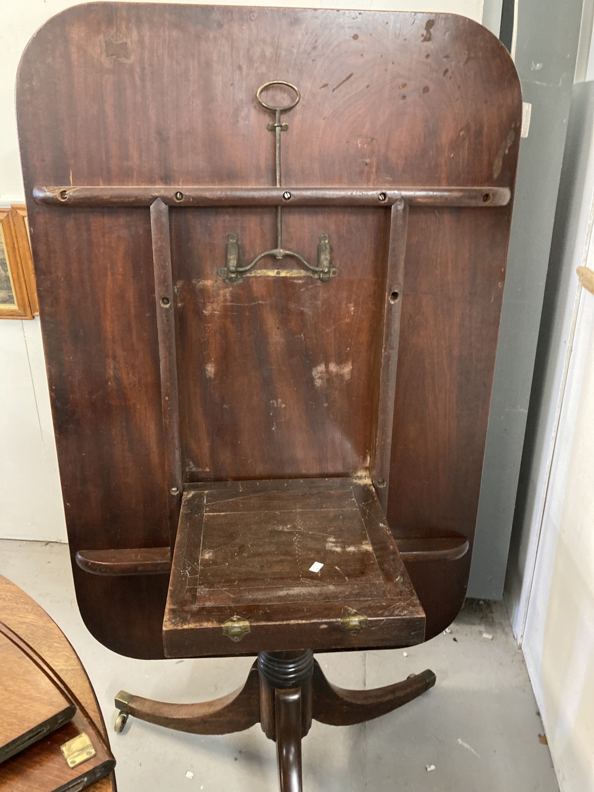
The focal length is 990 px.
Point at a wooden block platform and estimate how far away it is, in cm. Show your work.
Pixel: (277, 575)
Edge pixels: (172, 565), (408, 577)
Size in pixels = √((408 - 172)² + (577 - 565)²) = 236 px
Actual size ≈ 37.9 cm
Distance from the camera = focal length × actual size / size in pixels = 990 × 37.9 / 236 = 159.0 cm
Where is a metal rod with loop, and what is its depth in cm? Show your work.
Pixel: (278, 251)
Edge pixels: (277, 273), (278, 80)
Size in pixels = √((278 - 277)² + (273 - 80)²) = 193 px
Actual size ≈ 33.4 cm
Distance from the camera = focal length × actual size / size in pixels = 990 × 33.4 / 193 = 171.3 cm
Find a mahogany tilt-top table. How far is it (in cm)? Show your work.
Pixel: (266, 335)
Edge pixels: (260, 8), (283, 789)
Size in pixels = √((283 - 260)² + (789 - 8)²) = 781 px
Actual size ≈ 135.7 cm
Distance from the camera = focal length × actual size / size in pixels = 990 × 135.7 / 781 = 172.0 cm
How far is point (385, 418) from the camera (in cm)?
180.3
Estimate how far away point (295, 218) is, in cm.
169.4
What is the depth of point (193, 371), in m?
1.79
